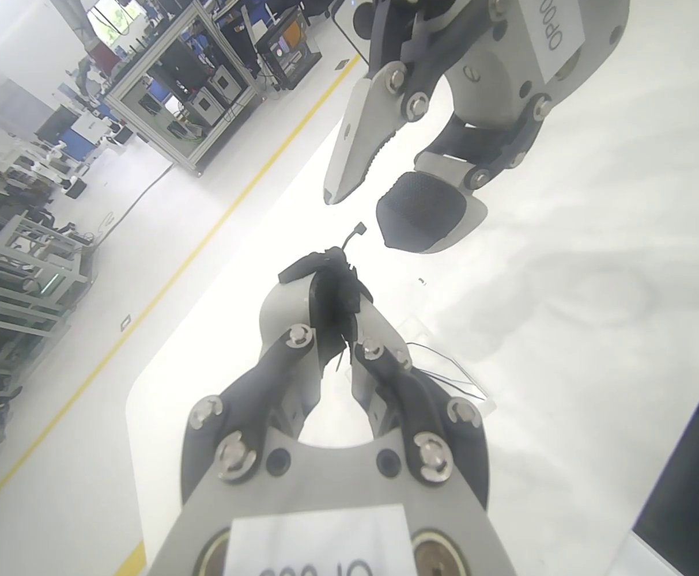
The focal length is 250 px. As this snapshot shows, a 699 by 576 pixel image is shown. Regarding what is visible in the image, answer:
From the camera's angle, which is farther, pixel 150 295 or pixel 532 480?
pixel 150 295

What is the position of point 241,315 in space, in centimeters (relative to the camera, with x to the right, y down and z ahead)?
(-18.9, 4.8, 43.9)

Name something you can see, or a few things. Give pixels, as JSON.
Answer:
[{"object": "single black zip tie", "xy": [360, 227]}]

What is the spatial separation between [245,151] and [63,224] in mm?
4138

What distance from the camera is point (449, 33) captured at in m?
0.083

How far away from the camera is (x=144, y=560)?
3.661 ft

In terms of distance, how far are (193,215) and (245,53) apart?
1832 millimetres

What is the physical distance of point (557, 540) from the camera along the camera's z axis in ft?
0.610

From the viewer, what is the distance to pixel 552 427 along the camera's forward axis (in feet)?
0.688

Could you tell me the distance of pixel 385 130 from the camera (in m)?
0.100

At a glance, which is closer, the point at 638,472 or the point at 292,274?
the point at 292,274

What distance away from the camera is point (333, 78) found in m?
2.259

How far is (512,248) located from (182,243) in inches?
104.12

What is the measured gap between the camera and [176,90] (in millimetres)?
2489

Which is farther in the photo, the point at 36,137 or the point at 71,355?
the point at 36,137

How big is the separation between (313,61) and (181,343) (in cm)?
322.7

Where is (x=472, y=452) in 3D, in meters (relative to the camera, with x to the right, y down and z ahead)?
(0.031, 0.041, 0.067)

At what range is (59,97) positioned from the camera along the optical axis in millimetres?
3940
